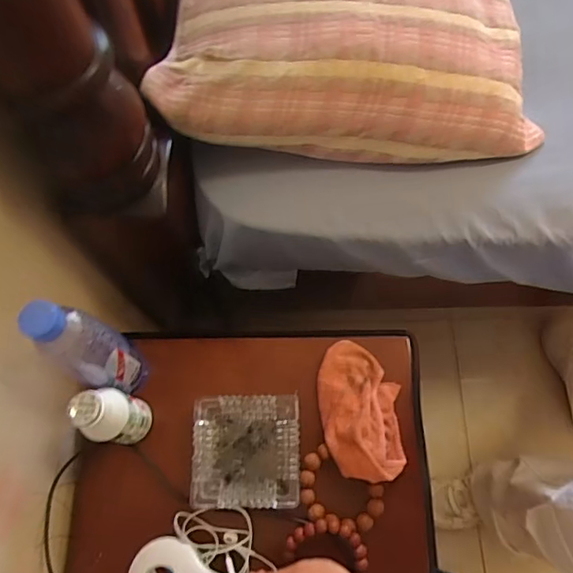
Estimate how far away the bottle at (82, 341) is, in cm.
48.8
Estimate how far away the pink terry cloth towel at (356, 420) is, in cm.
56.3
